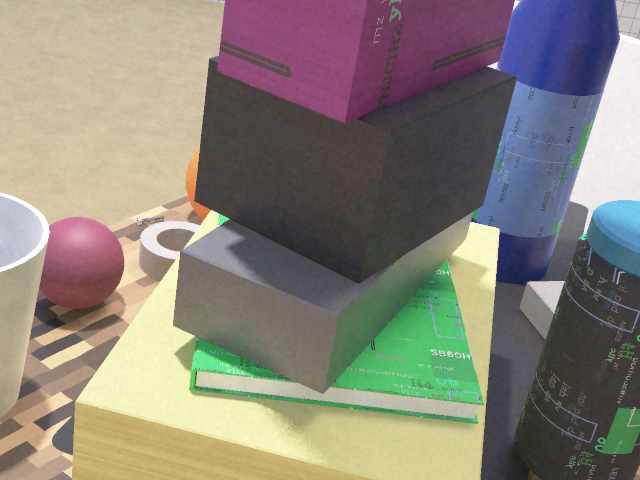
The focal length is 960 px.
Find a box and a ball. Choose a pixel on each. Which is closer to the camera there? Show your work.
Box: at (350, 168), depth ≈ 38.7 cm
Ball: at (81, 263), depth ≈ 56.7 cm
Compare the depths: 38.7 < 56.7
Closer: box
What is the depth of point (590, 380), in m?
0.48
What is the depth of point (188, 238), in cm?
67.4
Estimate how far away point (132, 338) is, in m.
0.43
